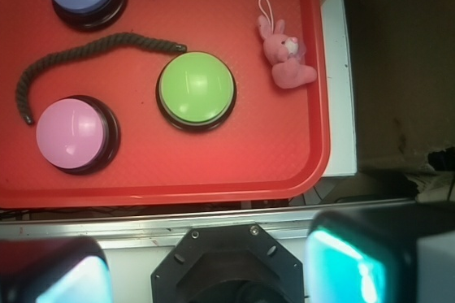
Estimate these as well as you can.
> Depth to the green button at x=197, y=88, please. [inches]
~11.1 inches
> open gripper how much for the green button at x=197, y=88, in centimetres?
~8.4 centimetres
